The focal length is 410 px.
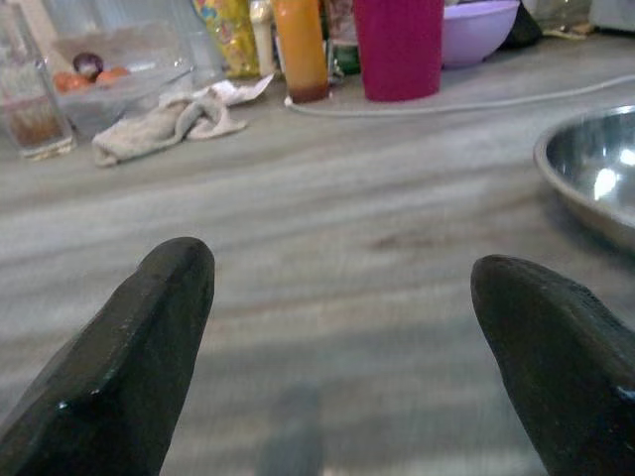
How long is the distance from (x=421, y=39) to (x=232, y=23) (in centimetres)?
33.5

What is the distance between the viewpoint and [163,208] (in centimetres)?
28.7

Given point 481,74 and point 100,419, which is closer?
point 100,419

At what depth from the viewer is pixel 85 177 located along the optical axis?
0.38 m

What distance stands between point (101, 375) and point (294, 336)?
111 millimetres

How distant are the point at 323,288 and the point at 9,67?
0.47 metres

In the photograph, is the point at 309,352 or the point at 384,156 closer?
the point at 309,352

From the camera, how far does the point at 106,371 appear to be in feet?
0.18

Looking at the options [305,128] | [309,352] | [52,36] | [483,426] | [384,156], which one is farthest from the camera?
[52,36]

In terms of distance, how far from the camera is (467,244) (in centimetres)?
19.7

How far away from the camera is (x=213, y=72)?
0.67 m

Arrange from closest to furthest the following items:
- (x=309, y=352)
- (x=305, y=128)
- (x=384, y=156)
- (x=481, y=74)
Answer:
(x=309, y=352) < (x=384, y=156) < (x=305, y=128) < (x=481, y=74)

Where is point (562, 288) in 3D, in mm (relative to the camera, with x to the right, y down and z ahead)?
(44, 9, 74)

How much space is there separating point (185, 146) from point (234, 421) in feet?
1.10

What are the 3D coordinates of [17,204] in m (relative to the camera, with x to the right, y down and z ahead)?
(-0.258, -0.028, 0.339)

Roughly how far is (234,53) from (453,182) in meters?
0.50

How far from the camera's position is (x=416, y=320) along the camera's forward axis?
160mm

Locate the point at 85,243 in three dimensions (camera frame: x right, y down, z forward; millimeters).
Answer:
(-153, 4, 260)

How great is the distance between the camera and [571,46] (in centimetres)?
53.0

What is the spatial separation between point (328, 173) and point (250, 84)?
0.38 meters

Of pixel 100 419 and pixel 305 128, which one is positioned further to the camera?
pixel 305 128

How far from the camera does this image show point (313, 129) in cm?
39.2

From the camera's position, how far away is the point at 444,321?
0.516 feet
